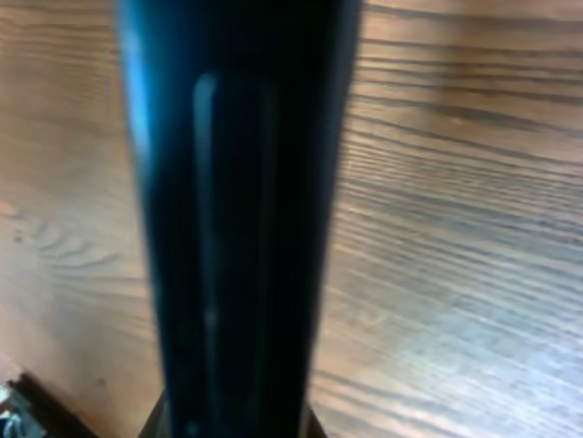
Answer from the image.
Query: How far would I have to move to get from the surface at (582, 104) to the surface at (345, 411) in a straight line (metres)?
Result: 0.173 metres.
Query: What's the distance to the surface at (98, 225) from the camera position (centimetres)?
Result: 32.9 centimetres.
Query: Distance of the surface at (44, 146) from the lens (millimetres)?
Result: 340 millimetres.
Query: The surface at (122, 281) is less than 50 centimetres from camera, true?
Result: Yes.
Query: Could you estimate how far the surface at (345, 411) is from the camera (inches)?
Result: 9.8 inches.
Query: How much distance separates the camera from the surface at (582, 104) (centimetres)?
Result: 15.2 centimetres.
